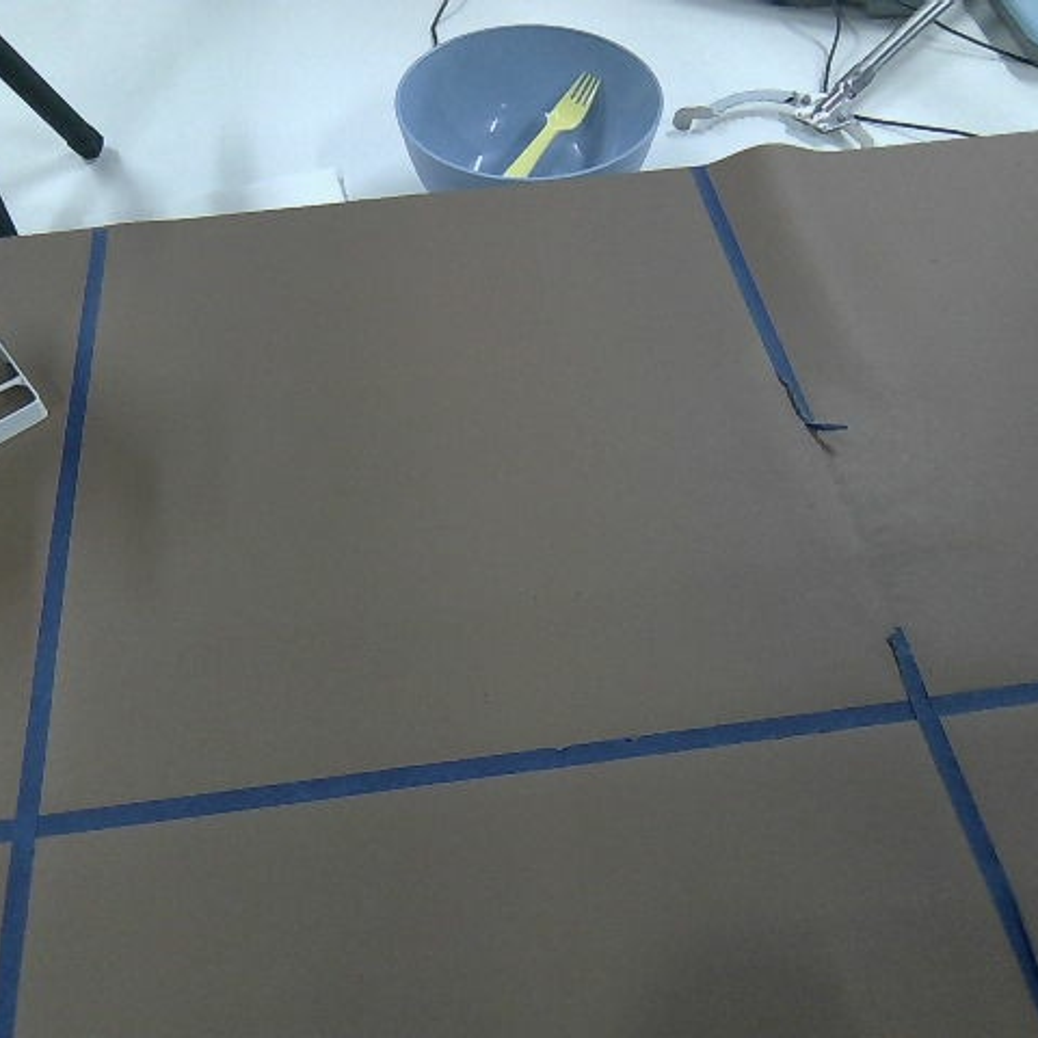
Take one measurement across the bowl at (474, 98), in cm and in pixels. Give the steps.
Actual span ≈ 19.5 cm
Edge pixels: (396, 116), (661, 90)
Apparent span = √((661 − 396)² + (116 − 90)²) = 266 px
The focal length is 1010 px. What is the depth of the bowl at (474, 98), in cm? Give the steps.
Depth = focal length × actual span / apparent span = 1010 × 19.5 / 266 = 74.0 cm
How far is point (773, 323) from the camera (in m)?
0.592
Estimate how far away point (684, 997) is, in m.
0.389
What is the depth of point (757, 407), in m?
0.556
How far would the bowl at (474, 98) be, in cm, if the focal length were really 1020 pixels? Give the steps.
Depth = focal length × actual span / apparent span = 1020 × 19.5 / 266 = 74.8 cm
